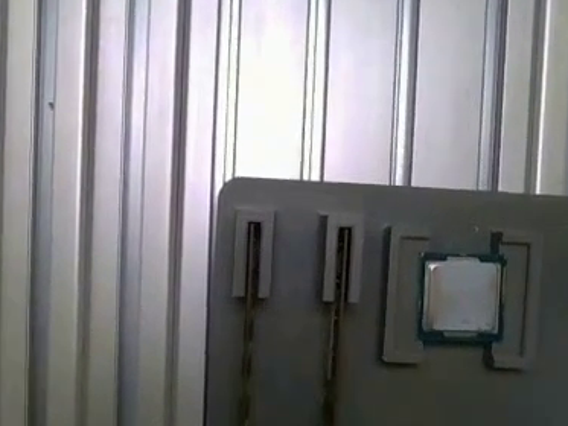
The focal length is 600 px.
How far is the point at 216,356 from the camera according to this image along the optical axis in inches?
10.02

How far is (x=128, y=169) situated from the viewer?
265mm

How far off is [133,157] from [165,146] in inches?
0.58

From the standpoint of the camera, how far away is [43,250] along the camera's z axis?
26.2 cm

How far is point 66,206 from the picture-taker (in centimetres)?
26.2

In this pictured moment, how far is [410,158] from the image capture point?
0.886 feet

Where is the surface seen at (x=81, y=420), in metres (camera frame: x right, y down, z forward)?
(-0.091, 0.093, 0.259)

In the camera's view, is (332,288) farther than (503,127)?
No

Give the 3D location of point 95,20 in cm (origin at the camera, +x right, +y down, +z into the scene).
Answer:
(-8.2, -8.4, 26.7)

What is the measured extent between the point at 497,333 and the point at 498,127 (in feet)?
0.301

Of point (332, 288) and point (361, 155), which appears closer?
point (332, 288)

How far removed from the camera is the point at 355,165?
0.882 feet

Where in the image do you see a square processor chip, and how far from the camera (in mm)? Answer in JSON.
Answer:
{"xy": [462, 295], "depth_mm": 250}

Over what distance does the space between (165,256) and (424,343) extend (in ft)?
0.390

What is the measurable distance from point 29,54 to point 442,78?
0.593ft

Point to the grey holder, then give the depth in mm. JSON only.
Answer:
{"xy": [539, 419], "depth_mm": 261}

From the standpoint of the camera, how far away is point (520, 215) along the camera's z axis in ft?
0.866

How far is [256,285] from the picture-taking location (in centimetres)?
24.1
